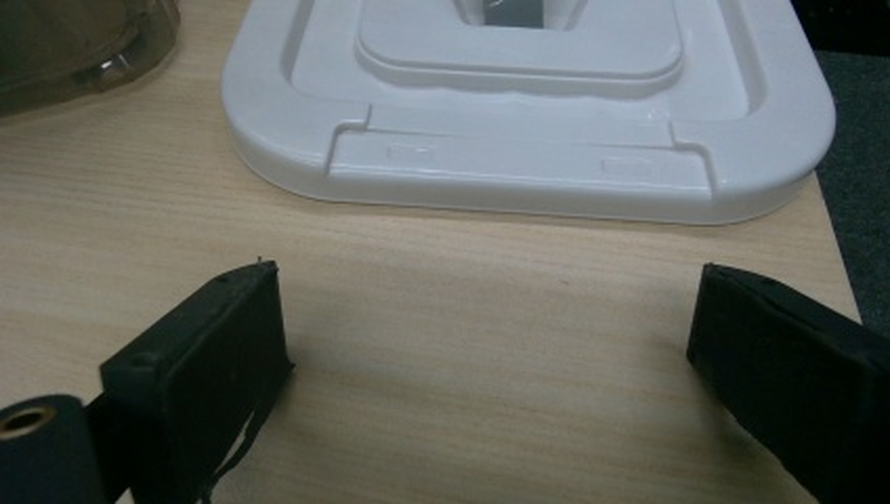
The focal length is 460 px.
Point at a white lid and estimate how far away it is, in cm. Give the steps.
Position in the image: (643, 112)
Endpoints: (227, 111), (832, 111)
Size in pixels = 832 - 227 = 605 px
Actual size ~ 15.3 cm
Depth = focal length * actual size / size in pixels = 460 * 15.3 / 605 = 11.6 cm
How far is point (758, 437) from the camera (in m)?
0.070
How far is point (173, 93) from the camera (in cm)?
13.9
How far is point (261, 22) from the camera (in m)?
0.136
